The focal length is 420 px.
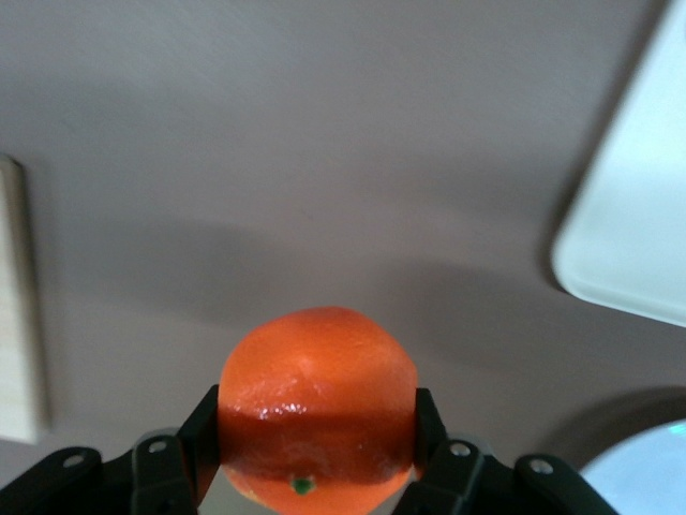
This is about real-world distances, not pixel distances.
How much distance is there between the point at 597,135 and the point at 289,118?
0.626ft

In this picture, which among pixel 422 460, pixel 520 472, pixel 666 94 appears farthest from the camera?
pixel 666 94

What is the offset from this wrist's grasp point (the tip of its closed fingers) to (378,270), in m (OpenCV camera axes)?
(0.033, -0.056, 0.129)

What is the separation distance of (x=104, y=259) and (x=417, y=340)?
9.36 inches

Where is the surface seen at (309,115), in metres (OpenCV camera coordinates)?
(-0.023, -0.092, 0.259)

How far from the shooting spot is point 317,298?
0.994ft

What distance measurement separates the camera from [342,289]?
0.299m

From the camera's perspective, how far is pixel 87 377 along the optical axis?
339 mm

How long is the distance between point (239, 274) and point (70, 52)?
0.173 meters

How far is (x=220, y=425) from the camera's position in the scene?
13.6 centimetres

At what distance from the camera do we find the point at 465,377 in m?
0.319

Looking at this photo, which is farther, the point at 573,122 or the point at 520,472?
the point at 573,122

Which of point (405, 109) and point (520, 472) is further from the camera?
point (405, 109)

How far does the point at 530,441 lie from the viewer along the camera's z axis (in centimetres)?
33.7

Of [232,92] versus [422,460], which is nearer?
[422,460]

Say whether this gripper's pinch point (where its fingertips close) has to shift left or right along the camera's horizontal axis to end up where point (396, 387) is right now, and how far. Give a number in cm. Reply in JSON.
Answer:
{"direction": "right", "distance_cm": 2.6}

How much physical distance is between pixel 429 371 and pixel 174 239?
213mm

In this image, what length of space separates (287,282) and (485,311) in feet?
0.471

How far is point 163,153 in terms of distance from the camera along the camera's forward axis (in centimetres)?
27.2

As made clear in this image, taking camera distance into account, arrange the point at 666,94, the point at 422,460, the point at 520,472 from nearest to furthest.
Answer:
1. the point at 520,472
2. the point at 422,460
3. the point at 666,94

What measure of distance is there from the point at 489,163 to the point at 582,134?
5.8cm

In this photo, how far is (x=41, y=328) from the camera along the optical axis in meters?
0.325

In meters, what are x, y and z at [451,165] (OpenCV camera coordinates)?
(0.067, -0.062, 0.265)

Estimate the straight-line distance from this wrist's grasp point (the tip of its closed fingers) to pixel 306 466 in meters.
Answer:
0.038

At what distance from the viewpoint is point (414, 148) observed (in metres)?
0.263

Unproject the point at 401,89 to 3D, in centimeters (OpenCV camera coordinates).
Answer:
(3.3, -10.5, 25.1)

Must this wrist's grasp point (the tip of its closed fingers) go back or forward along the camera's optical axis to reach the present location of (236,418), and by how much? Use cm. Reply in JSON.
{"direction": "back", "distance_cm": 3.5}
